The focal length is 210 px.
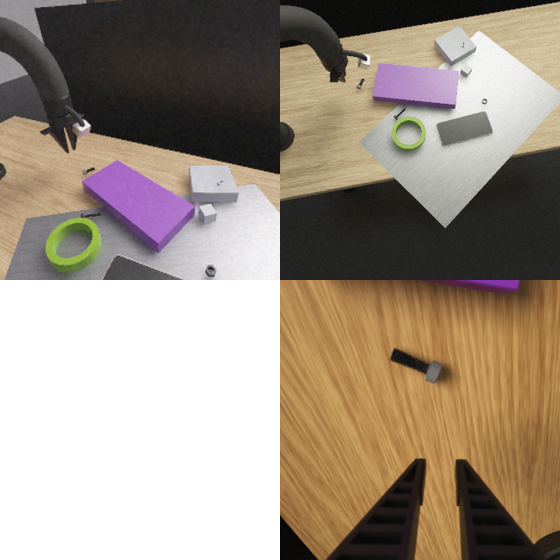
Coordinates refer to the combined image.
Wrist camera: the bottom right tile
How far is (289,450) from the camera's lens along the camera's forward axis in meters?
0.202

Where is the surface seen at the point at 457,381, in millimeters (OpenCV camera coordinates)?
(29, -29, 154)

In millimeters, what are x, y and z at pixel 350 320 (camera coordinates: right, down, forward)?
(-44, -65, 143)

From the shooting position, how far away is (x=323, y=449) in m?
0.198

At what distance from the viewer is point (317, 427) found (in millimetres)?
187

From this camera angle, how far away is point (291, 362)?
162 millimetres

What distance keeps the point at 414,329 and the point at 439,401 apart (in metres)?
0.055

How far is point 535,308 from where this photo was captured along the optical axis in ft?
0.407

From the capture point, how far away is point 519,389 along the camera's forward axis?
0.150 meters

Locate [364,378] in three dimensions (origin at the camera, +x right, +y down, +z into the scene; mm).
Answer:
(-40, -31, 161)

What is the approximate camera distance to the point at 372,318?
0.461 ft

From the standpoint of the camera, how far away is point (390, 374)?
0.157 metres

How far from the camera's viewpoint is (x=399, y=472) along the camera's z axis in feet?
0.666

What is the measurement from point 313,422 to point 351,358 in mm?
67
